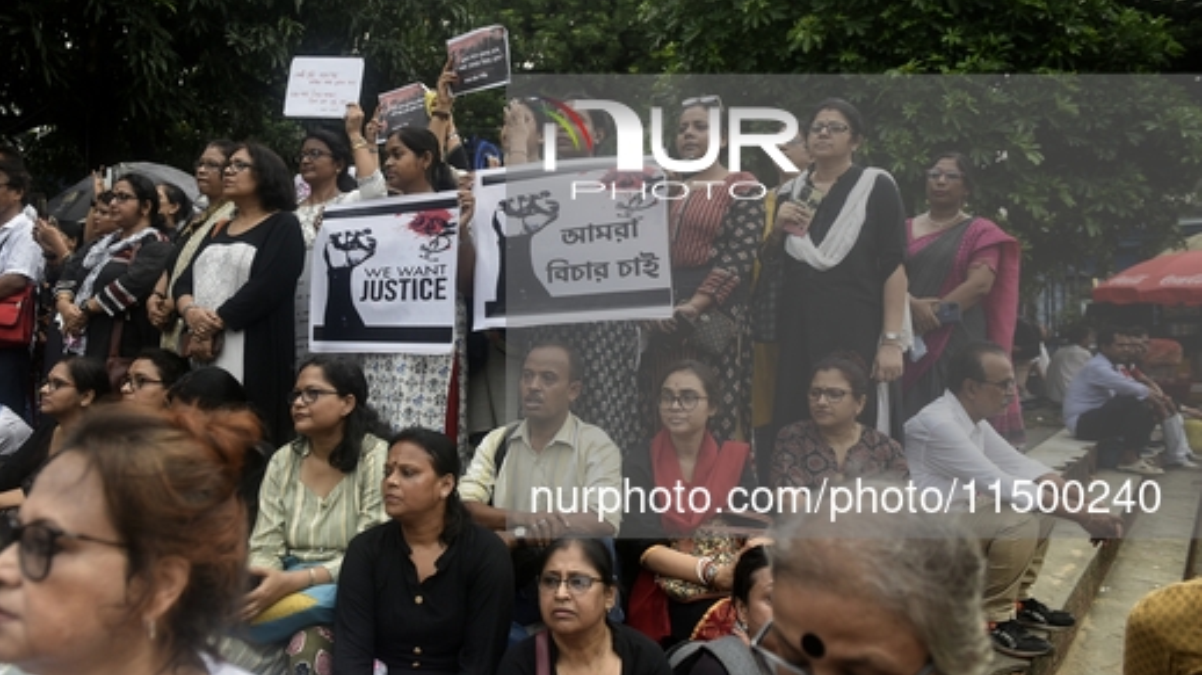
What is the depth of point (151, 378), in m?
4.87
